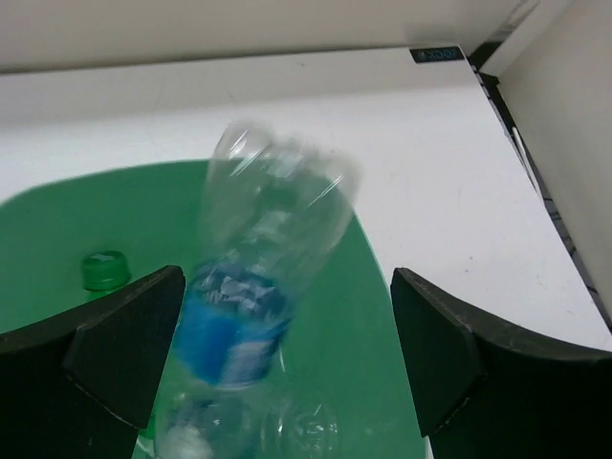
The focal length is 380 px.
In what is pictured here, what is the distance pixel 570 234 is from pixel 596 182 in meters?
0.102

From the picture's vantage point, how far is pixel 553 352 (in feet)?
0.217

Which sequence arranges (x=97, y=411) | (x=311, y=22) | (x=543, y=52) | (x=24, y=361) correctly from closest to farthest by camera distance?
(x=24, y=361)
(x=97, y=411)
(x=311, y=22)
(x=543, y=52)

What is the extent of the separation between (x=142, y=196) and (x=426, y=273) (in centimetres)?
39.7

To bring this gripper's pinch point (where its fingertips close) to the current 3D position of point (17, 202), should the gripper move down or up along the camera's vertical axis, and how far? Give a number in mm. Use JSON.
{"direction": "up", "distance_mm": 32}

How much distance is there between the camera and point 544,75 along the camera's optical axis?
0.655 meters

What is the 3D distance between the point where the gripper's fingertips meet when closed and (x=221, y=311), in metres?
0.069

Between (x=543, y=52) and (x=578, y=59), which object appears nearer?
(x=578, y=59)

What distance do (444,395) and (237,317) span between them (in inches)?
5.06

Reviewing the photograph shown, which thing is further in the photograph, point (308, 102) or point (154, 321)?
point (308, 102)

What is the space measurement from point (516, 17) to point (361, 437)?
0.722 metres

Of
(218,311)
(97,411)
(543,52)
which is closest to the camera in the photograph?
(97,411)

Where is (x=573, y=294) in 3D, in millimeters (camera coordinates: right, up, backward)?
(410, -91, -555)

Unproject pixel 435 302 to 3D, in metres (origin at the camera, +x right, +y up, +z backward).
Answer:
(0.038, -0.019, -0.103)

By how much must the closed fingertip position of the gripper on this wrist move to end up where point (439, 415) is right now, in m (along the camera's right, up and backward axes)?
(0.043, -0.032, 0.051)

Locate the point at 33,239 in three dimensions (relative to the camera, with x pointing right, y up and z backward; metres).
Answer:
(-0.138, -0.003, -0.193)

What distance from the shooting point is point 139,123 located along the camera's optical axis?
19.09 inches

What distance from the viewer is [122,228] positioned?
24.1cm

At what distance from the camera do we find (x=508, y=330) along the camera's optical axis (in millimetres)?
84

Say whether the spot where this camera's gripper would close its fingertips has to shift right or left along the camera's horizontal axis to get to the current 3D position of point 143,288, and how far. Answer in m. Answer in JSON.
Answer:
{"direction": "left", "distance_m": 0.043}

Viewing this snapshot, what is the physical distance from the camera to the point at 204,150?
0.494 meters

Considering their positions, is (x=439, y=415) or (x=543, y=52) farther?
(x=543, y=52)

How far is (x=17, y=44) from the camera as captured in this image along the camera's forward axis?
440 mm

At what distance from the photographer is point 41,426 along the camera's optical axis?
0.233 ft

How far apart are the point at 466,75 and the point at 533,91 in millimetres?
136

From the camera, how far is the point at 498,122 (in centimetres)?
64.0

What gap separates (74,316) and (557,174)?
2.570 ft
